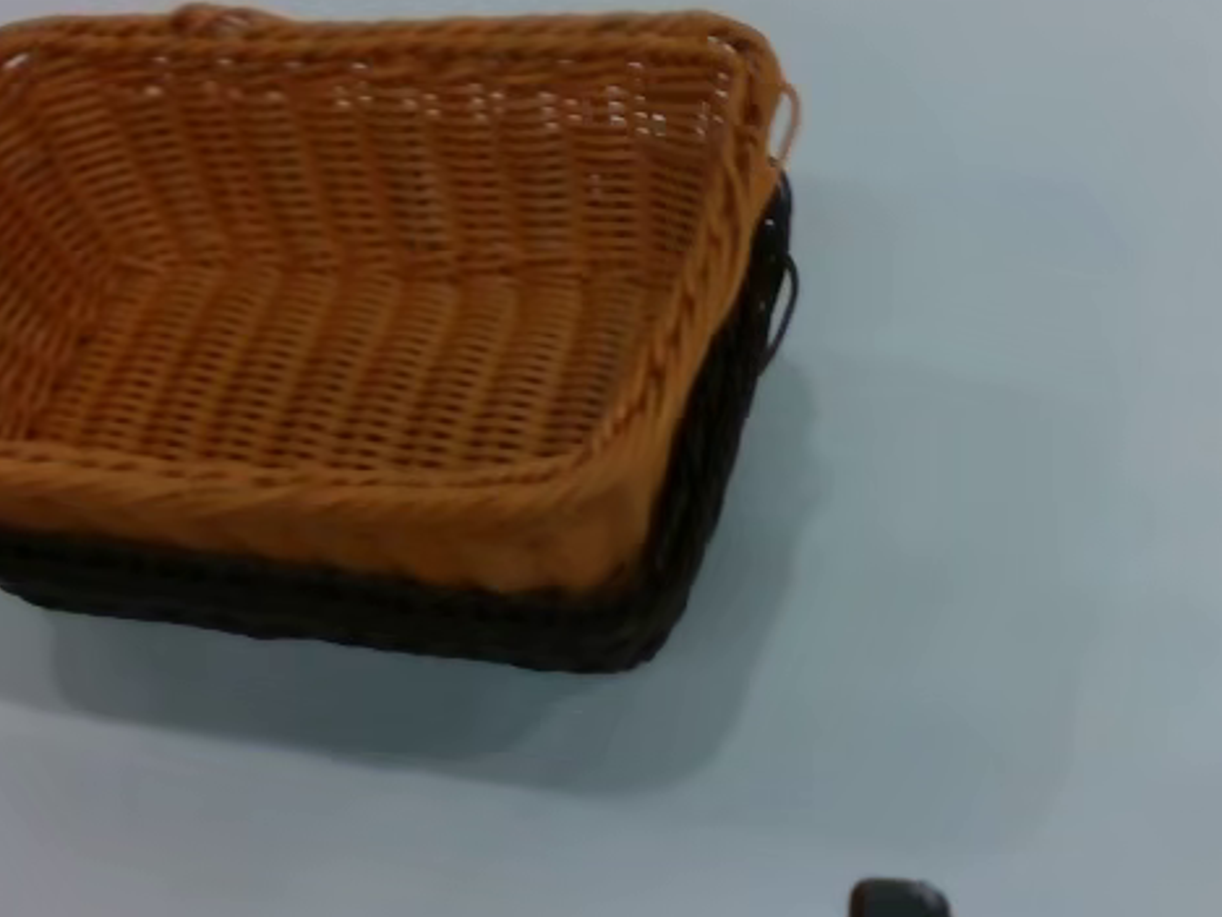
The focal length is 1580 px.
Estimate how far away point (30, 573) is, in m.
0.51
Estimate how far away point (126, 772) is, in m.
0.53
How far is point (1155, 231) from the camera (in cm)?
63.3
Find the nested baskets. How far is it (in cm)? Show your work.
Position in the image: (332, 312)
Edge pixels: (351, 644), (358, 25)
Size in the image = sqrt((358 - 351)^2 + (644 - 25)^2) = 619 px
Real size ≈ 21.4 cm
Depth = focal length * real size / size in the image = 1580 * 21.4 / 619 = 54.6 cm
